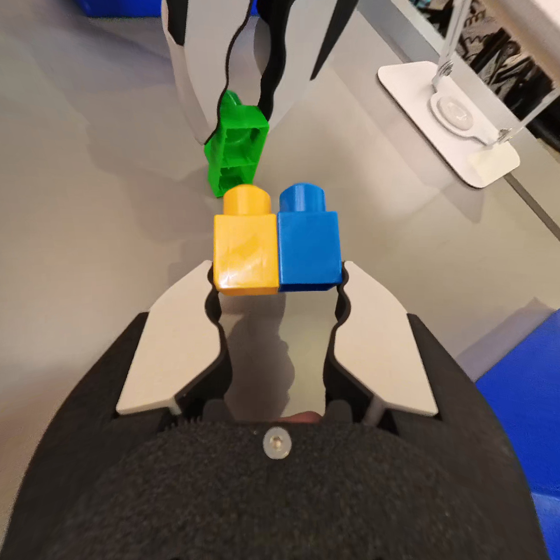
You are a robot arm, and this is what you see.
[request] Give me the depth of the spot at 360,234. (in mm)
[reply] about 228 millimeters
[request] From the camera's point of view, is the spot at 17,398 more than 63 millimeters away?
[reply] yes
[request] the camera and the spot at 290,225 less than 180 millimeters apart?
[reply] yes
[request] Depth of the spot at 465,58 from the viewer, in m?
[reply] about 2.192 meters
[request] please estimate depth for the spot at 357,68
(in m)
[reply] about 0.331 meters
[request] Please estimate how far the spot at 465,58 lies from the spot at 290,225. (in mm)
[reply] about 3382 millimeters
